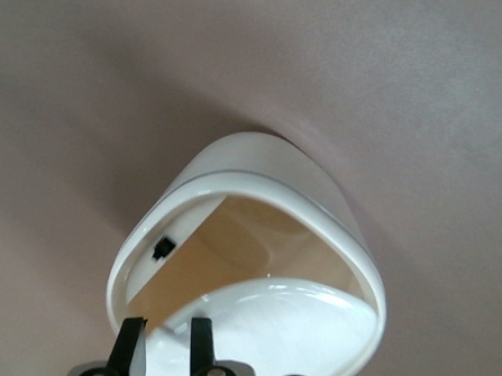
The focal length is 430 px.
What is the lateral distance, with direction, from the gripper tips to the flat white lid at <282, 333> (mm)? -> right 52 millimetres
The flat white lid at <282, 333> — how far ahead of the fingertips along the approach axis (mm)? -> about 56 millimetres
